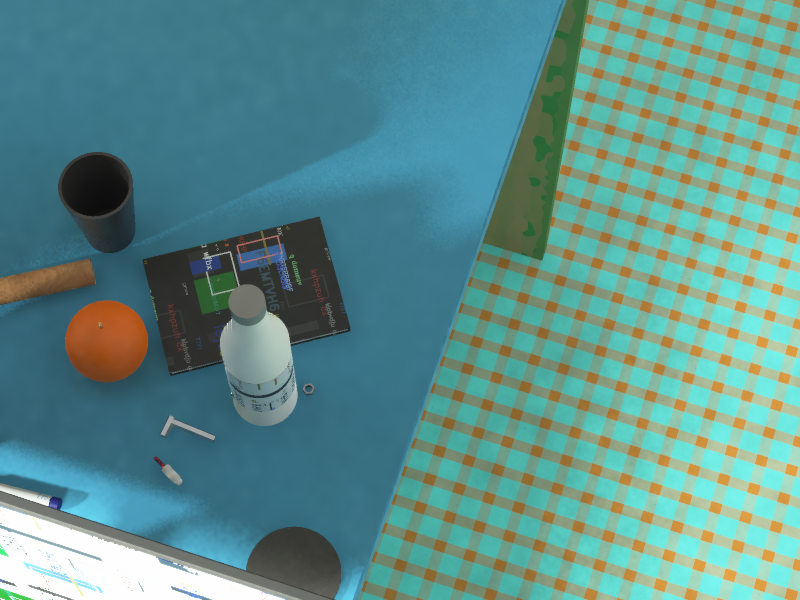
[request] Depth reading at the cup at (98, 196)? A rough figure will do.
[reply] The depth is 1.8 meters.
[request] How far into the scene is the book at (231, 263), counting from the camera? A rough figure will do.
[reply] Its depth is about 1.8 meters.
[request] the depth at the plug at (169, 472)? A rough figure will do.
[reply] Roughly 1.8 meters from the viewpoint.
[request] Compare the surface at (201, 528) with the surface at (704, 145): which one is closer to the camera?
[reply] Closer: the surface at (201, 528)
